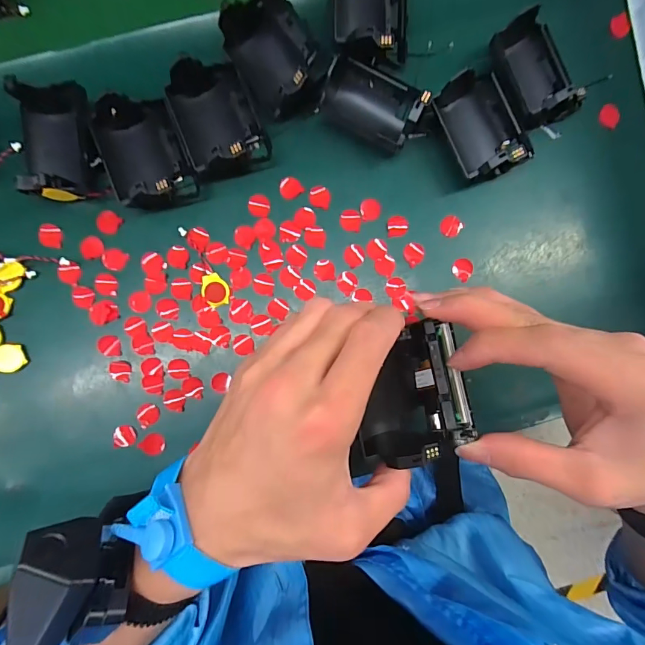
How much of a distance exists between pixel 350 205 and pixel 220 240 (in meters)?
0.101

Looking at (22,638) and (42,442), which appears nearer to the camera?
(22,638)

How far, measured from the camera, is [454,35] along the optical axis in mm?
326

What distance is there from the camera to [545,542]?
0.988m

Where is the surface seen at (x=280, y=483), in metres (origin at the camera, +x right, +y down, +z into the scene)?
(-0.016, 0.066, 0.169)

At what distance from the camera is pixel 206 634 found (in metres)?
0.248

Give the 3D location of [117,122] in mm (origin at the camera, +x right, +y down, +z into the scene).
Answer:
(-140, -138, 308)

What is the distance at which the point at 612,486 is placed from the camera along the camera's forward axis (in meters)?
0.182

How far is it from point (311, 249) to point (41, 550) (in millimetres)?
235

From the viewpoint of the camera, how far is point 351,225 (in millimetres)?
322

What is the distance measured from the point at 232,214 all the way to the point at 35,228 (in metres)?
0.143

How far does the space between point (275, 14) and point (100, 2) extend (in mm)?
143

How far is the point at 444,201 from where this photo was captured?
32.2 centimetres

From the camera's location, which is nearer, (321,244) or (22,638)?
(22,638)

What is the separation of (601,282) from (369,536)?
28.2 cm

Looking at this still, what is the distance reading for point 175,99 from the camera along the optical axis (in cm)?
31.1

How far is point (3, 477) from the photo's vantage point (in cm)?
31.8

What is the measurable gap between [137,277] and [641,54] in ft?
1.394

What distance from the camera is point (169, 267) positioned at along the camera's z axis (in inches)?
12.69

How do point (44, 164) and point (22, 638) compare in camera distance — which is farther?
point (44, 164)

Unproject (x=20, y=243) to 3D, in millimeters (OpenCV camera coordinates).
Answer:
(-216, -56, 321)
